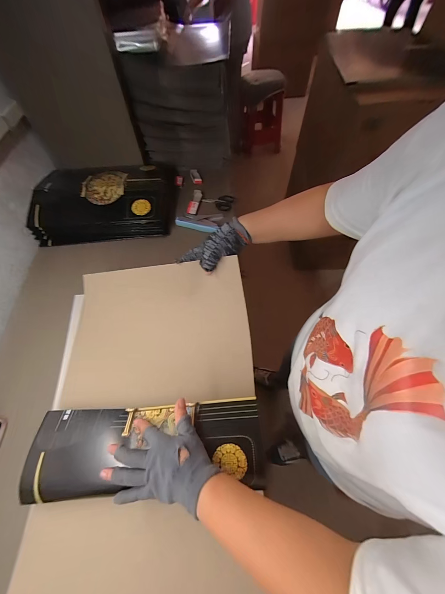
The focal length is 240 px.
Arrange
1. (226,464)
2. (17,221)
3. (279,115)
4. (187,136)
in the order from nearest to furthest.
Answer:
(226,464), (17,221), (187,136), (279,115)

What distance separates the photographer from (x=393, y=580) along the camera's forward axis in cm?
19.0

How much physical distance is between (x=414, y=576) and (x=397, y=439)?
0.099m

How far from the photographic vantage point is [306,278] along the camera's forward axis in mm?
1453

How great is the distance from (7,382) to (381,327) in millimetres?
739

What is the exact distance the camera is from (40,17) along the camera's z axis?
53.1cm

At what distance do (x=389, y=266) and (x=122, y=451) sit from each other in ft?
1.430

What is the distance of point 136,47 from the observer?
598 millimetres

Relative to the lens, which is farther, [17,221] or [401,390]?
[17,221]

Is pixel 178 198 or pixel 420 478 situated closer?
pixel 420 478

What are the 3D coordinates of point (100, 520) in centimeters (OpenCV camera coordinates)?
(-22.7, 41.4, 43.7)

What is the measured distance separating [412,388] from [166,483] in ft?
1.079

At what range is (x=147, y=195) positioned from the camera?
708 mm

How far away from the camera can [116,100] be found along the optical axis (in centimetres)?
70.5

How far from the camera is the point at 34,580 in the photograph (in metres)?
0.367

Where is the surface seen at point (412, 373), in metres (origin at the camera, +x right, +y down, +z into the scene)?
(0.150, 0.060, 0.185)

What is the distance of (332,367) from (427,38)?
4.200 feet

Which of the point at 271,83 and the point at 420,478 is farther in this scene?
the point at 271,83

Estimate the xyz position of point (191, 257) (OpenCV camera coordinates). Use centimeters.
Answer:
(-6.4, -8.2, 49.3)

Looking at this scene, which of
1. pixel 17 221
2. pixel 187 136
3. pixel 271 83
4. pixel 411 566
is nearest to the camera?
pixel 411 566

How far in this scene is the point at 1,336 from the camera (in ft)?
1.876

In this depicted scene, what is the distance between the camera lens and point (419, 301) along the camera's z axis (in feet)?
0.630

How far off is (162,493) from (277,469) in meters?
0.894
